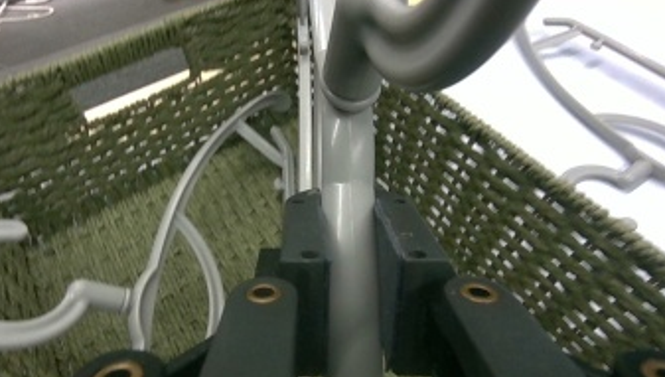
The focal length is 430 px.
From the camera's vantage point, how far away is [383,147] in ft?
1.016

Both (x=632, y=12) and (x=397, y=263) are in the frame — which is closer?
(x=397, y=263)

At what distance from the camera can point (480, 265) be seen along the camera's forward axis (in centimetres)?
27.7

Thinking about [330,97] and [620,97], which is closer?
[330,97]

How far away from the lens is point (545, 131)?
0.389 meters

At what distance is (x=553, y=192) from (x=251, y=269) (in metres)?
0.194

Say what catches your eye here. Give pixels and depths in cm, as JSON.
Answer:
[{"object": "basket", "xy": [494, 190], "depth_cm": 23.8}]

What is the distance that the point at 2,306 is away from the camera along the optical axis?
222 mm

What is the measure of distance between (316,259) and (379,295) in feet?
0.070

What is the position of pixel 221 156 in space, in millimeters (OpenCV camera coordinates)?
(-95, -27, 363)

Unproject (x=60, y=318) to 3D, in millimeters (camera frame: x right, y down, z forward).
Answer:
(-116, 56, 174)

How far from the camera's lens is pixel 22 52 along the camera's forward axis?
1.611m

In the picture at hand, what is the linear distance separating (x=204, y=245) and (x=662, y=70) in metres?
0.434

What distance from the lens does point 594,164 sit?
359 millimetres

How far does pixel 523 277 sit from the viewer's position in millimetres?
248

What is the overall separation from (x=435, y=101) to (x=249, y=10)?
0.160m

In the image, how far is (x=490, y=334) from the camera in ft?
0.203

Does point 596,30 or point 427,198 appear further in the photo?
point 596,30
